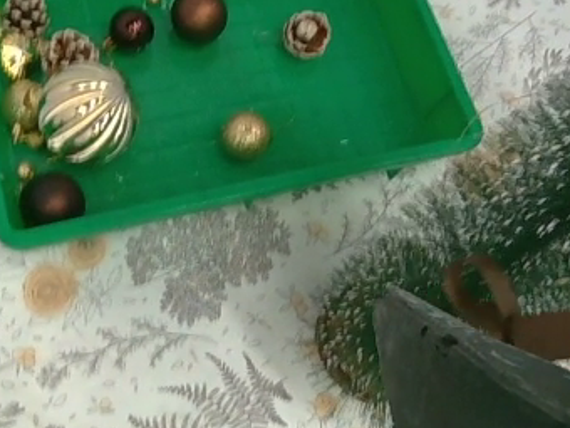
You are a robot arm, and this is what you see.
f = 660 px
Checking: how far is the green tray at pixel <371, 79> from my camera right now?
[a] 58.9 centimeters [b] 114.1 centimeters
a
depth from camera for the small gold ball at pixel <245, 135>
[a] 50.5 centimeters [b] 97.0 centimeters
a
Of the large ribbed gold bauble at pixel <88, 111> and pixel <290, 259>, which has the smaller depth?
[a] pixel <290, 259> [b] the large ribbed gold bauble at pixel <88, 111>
b
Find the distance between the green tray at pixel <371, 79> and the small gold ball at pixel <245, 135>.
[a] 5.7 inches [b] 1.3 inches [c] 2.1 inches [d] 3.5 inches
a
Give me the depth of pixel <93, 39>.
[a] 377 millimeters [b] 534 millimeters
b
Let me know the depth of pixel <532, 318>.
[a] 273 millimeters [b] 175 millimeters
a
